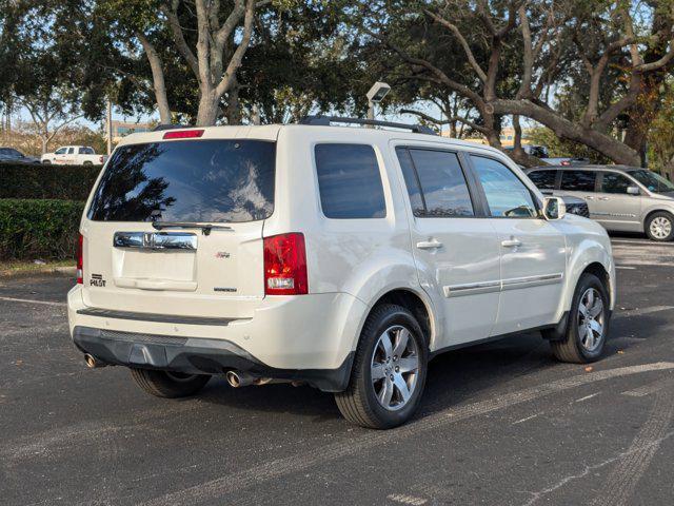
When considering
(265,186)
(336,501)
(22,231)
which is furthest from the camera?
(22,231)

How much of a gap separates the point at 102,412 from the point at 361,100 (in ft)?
91.9

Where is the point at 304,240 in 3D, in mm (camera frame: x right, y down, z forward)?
(-174, -66, 4895)

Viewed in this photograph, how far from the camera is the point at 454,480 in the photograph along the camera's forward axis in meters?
4.51

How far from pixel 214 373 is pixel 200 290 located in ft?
1.57

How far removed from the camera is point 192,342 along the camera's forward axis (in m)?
4.98

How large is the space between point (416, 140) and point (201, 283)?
1.83m

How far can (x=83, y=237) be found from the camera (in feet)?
18.6

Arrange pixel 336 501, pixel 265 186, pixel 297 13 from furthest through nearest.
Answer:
pixel 297 13 > pixel 265 186 > pixel 336 501

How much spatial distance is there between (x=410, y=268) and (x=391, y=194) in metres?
0.47

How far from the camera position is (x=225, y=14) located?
27000mm

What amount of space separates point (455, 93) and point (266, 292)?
129ft

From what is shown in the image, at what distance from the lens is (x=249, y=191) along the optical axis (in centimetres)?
502

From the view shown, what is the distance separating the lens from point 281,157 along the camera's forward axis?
197 inches

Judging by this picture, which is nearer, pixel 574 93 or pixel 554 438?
pixel 554 438

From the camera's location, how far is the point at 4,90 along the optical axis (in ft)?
87.5

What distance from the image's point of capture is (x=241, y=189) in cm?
505

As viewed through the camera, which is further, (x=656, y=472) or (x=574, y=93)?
(x=574, y=93)

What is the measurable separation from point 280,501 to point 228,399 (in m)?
2.13

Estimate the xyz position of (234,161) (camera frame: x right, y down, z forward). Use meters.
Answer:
(-0.59, -0.52, 5.14)

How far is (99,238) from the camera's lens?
5.51 meters

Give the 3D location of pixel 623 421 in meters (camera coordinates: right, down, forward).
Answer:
(1.78, 1.04, 5.60)

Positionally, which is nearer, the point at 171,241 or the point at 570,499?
the point at 570,499
